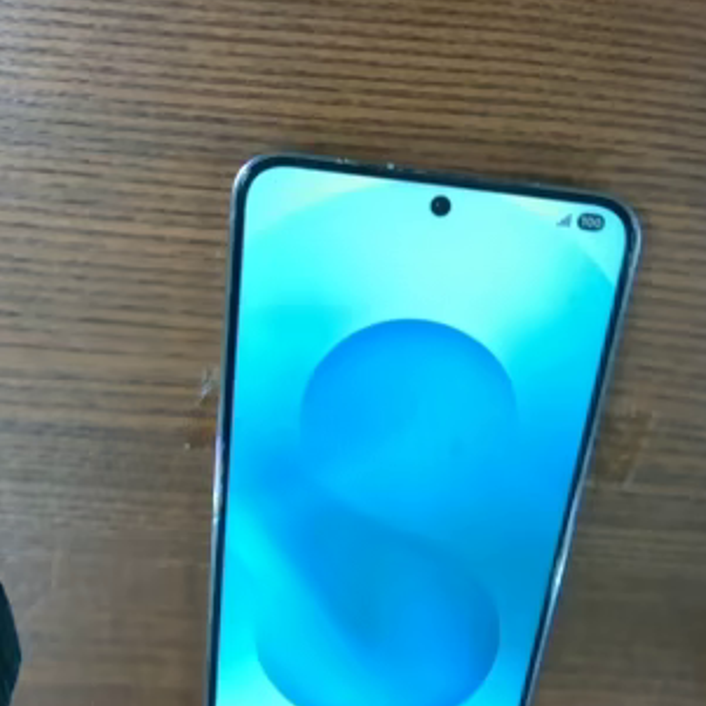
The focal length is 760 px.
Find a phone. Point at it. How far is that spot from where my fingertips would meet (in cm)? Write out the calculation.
Where the fingertips would meet: pixel (383, 623), depth ~ 9.5 cm
Phone: pixel (428, 289), depth ~ 13.6 cm
Ahead = object depth - fingertip depth = 13.6 - 9.5 = 4.1 cm
Right of the fingertips ~ 0.8 cm
Down from the fingertips ~ -4.5 cm
Distance = sqrt(ahead**2 + right**2 + down**2) = sqrt(4.1**2 + 0.8**2 + (-4.5)**2) = 6.1 cm
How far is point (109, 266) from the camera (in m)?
0.141
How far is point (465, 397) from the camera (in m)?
0.142
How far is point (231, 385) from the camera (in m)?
0.141
